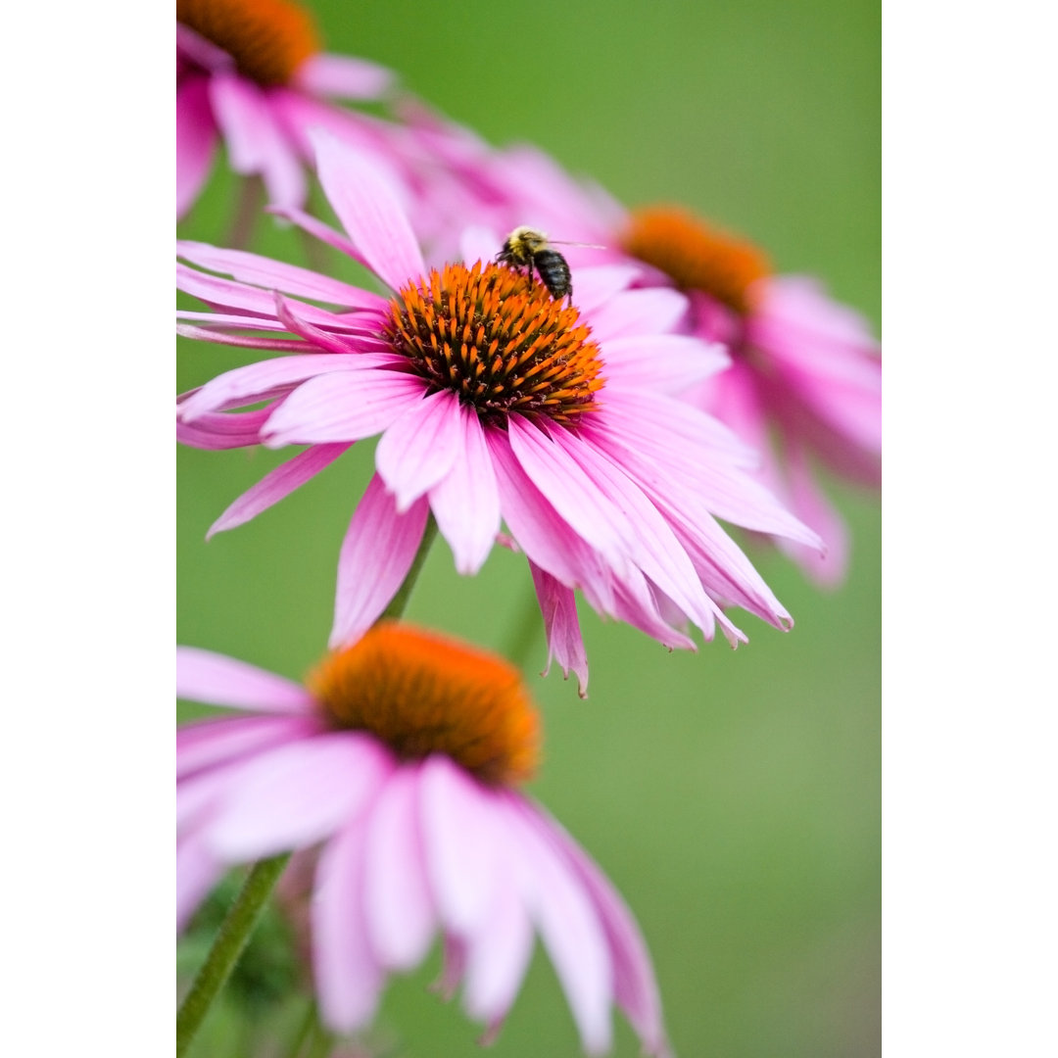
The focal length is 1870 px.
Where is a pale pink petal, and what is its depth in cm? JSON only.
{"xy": [563, 924], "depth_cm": 26.5}
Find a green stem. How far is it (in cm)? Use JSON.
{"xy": [262, 878], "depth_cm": 26.9}
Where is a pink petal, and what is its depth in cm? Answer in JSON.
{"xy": [344, 934], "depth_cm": 24.6}
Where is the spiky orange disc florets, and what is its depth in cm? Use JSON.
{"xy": [433, 700], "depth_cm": 29.8}
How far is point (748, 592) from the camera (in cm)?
28.6
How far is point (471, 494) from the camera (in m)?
0.266
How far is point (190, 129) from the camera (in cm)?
37.0
